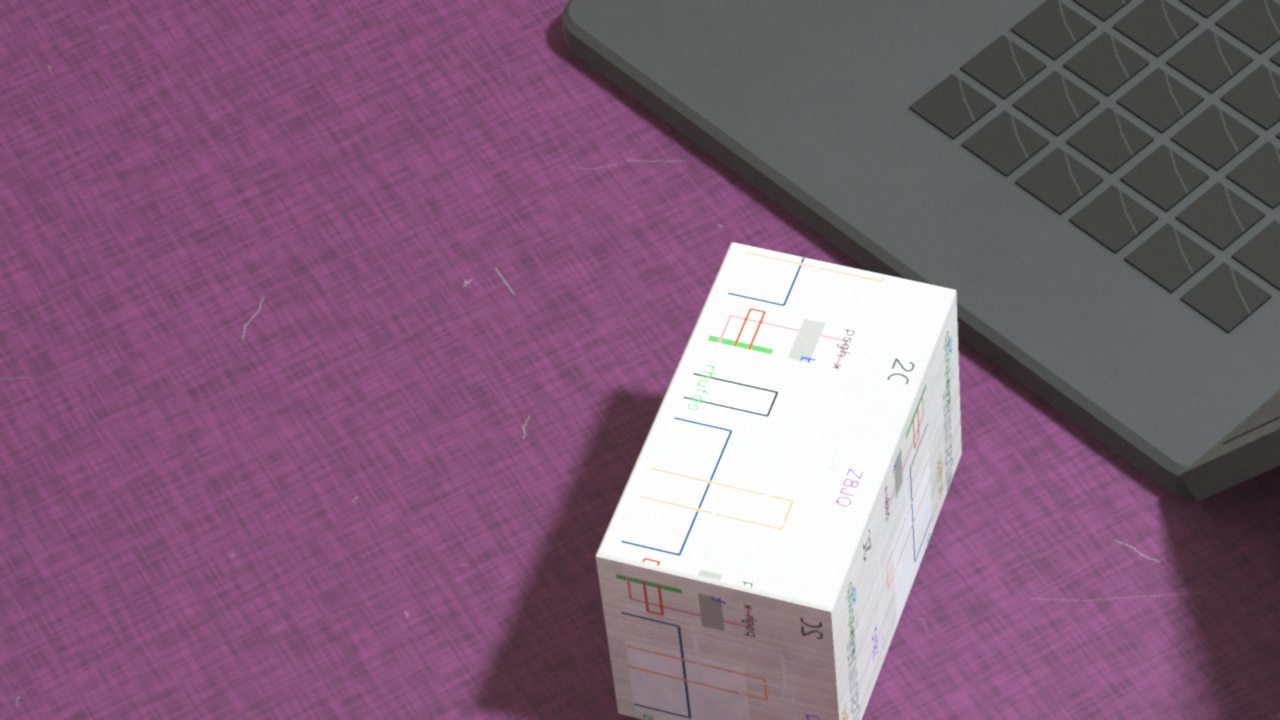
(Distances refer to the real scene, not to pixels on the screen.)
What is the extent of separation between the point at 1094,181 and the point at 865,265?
0.062 meters

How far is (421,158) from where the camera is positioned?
1145mm

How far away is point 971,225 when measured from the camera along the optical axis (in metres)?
1.100

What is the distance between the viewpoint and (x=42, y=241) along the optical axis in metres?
1.137

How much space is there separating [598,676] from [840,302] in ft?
0.353

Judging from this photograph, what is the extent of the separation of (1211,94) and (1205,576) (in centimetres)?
14.7

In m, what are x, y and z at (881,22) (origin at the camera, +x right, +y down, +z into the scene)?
(0.064, -0.090, 1.147)

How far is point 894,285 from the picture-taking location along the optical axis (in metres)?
1.020

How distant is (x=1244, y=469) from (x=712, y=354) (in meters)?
0.129

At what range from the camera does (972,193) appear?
1106 millimetres

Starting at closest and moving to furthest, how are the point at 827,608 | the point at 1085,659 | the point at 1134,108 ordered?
the point at 827,608 → the point at 1085,659 → the point at 1134,108

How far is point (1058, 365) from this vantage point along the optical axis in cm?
106.9

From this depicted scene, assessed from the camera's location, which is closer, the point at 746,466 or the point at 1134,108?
the point at 746,466

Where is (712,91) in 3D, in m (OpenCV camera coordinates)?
(0.019, -0.071, 1.136)

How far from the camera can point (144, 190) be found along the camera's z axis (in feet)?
3.759

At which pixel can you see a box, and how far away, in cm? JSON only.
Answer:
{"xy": [783, 494], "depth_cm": 98.4}

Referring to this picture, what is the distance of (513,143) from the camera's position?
114.6cm

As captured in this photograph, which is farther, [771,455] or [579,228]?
[579,228]
